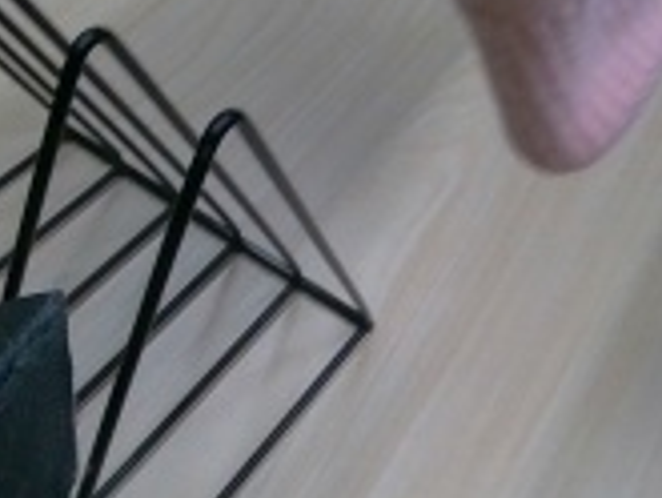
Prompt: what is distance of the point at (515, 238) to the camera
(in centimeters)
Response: About 38.1 centimeters.

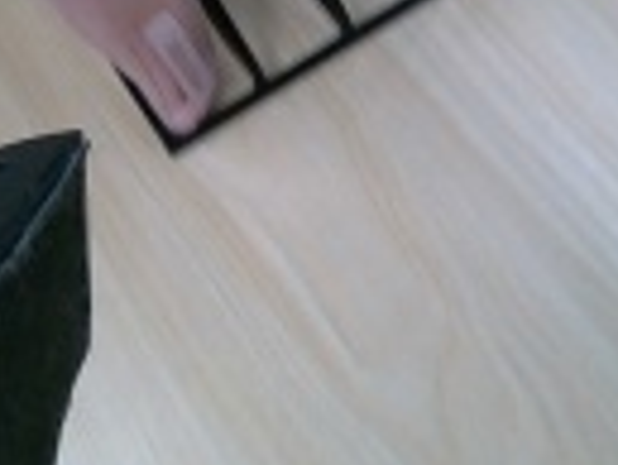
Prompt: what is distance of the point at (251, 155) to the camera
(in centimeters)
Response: About 30.0 centimeters.

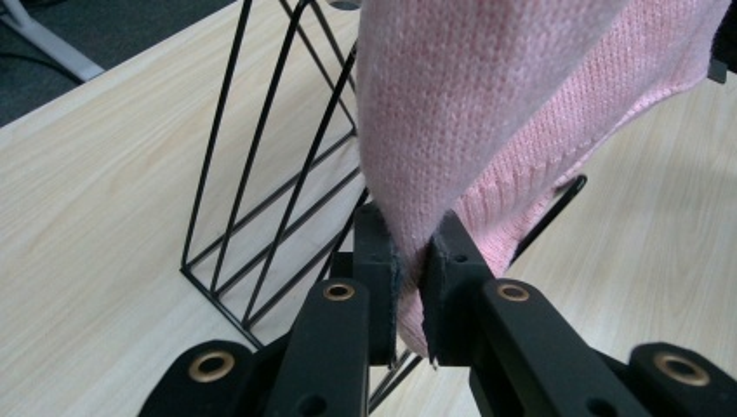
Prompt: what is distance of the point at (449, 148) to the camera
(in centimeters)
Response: About 7.8 centimeters.

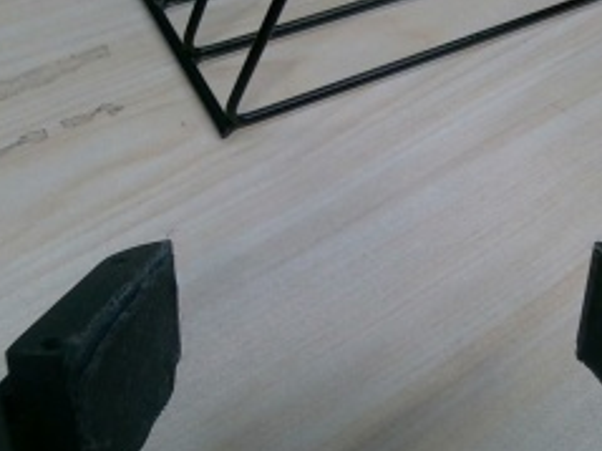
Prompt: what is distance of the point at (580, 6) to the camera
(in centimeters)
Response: About 21.4 centimeters.

